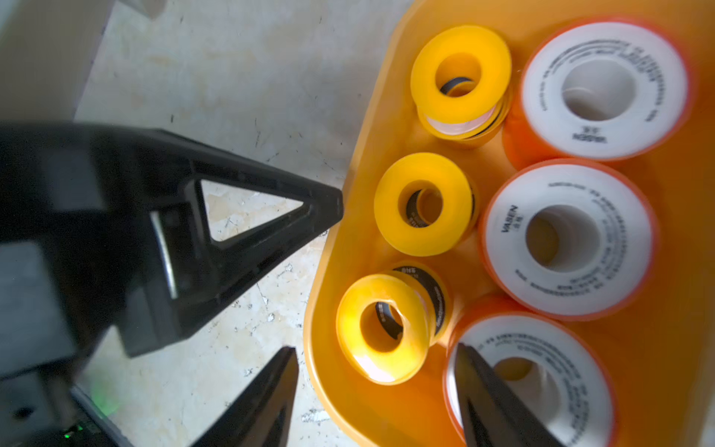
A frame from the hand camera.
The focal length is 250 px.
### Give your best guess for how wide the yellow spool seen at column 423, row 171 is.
~5.5 cm

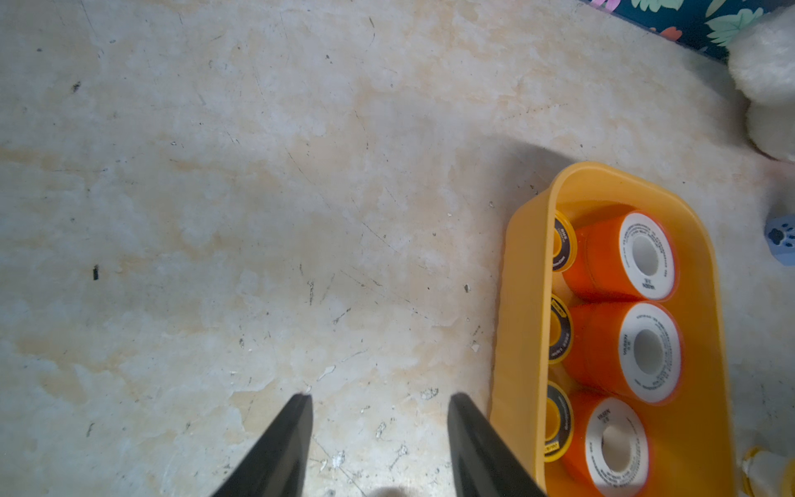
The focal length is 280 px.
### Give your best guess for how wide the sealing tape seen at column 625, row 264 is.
~7.7 cm

